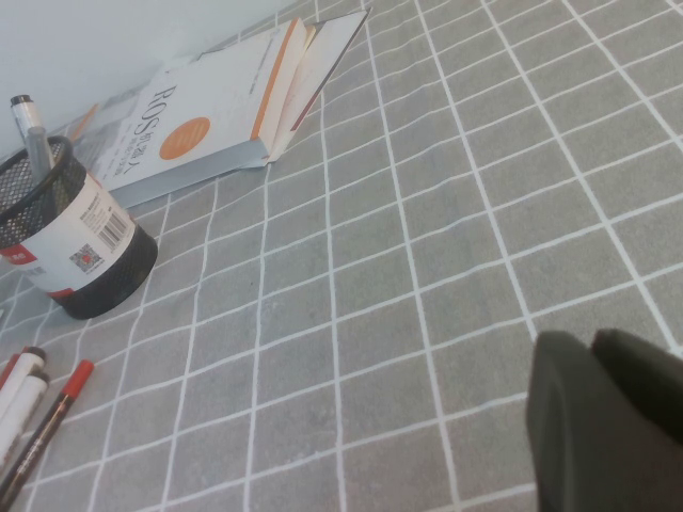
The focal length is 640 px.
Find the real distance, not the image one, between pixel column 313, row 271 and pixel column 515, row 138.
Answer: 5.8in
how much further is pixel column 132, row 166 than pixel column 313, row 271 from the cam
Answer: 7.4in
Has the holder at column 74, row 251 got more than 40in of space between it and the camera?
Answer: No
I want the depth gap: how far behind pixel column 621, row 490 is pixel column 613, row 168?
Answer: 10.5in
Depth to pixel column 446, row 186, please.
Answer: 15.4in
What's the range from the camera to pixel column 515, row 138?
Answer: 15.4in
